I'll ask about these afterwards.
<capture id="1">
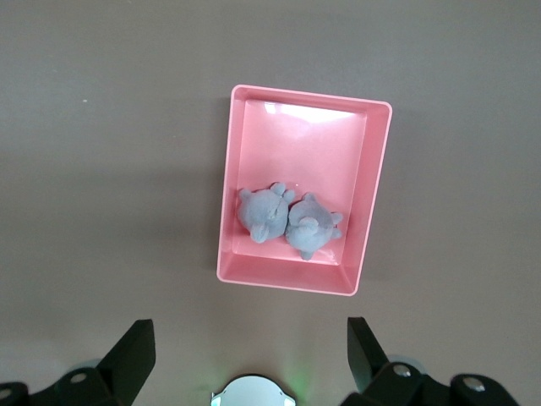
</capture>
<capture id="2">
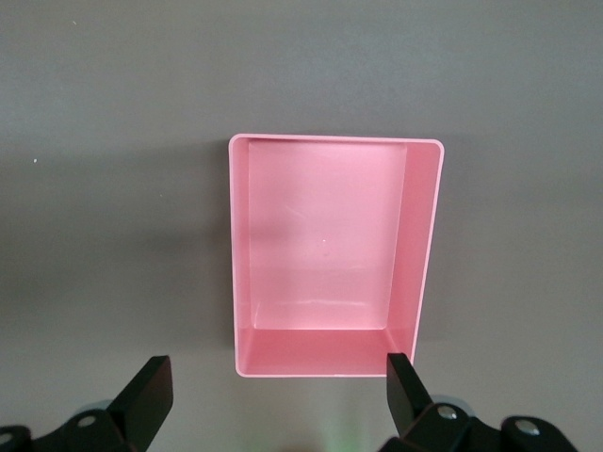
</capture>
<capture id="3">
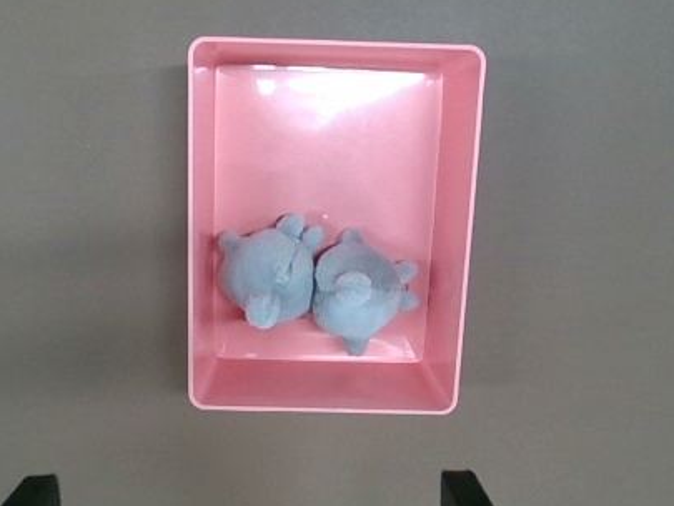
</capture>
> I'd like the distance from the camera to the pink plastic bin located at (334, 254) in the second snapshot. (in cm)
54.7 centimetres
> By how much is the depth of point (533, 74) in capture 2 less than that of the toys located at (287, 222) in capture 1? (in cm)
12.2 centimetres
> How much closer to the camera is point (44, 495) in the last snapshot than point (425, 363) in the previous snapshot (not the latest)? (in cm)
48.1 centimetres
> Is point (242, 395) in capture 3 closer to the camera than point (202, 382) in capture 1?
yes
